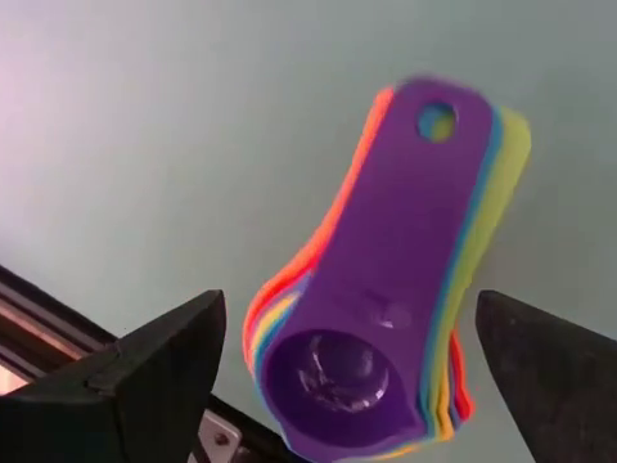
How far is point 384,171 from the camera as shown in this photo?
12.5 centimetres

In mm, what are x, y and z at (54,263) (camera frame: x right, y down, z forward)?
(-164, 20, 271)

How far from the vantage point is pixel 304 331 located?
145 mm

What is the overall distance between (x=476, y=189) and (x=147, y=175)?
0.174 meters

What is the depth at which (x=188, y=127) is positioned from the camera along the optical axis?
0.688 feet

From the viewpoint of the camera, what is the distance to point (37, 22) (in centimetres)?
21.7

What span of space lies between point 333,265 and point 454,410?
7.1cm

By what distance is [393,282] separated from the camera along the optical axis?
13.0cm

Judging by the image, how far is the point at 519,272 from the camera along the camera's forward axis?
0.182 m

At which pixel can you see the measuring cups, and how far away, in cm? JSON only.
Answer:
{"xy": [382, 278], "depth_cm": 13.0}

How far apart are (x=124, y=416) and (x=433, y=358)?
103mm

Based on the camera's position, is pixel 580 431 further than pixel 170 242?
No

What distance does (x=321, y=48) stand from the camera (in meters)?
0.178

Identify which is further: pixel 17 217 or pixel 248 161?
pixel 17 217

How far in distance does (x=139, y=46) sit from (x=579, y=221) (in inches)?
8.46

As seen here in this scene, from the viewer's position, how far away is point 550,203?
170 millimetres

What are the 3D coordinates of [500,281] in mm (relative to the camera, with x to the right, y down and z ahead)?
(87, 22, 186)

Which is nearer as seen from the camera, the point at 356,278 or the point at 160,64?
the point at 356,278
